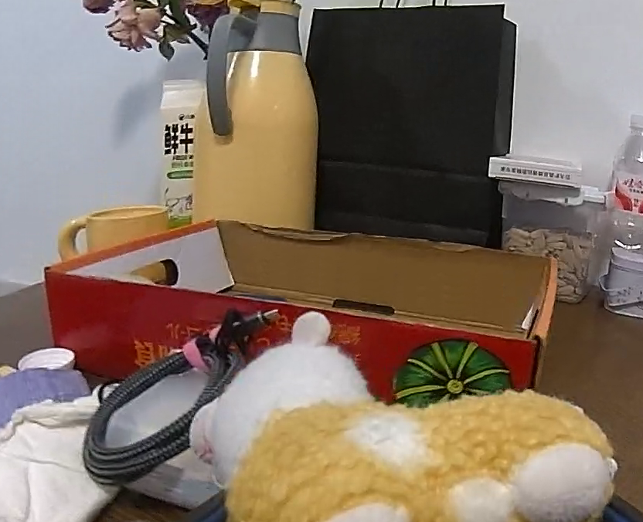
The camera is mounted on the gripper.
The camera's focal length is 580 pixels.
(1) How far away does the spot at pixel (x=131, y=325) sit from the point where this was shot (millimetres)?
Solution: About 346 mm.
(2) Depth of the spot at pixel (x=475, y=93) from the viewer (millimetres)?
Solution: About 609 mm.
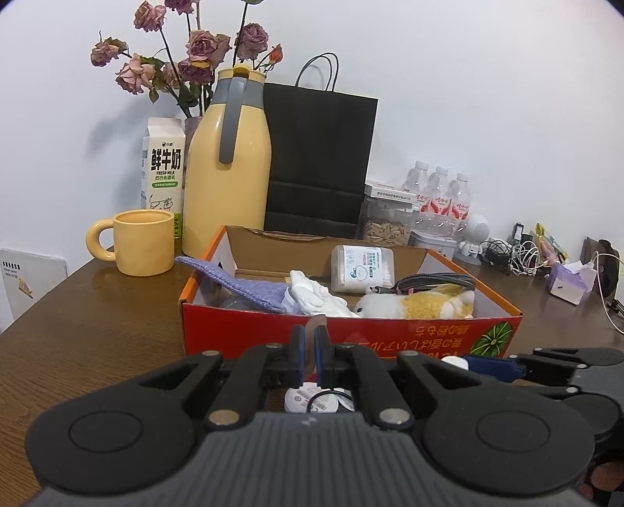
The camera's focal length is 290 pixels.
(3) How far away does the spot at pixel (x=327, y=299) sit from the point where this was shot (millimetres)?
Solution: About 262 mm.
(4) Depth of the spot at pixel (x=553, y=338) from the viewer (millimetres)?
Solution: About 346 mm.
